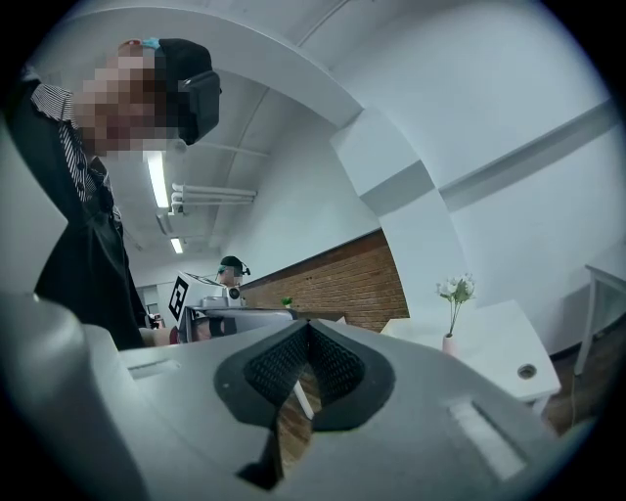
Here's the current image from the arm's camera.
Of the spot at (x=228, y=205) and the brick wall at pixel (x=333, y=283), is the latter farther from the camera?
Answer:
no
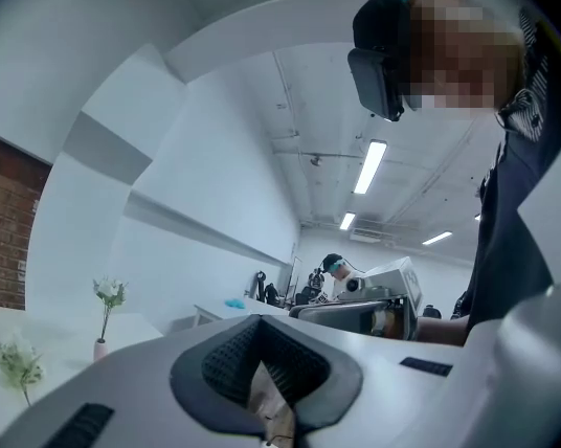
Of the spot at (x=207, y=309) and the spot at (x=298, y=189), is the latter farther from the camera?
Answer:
yes
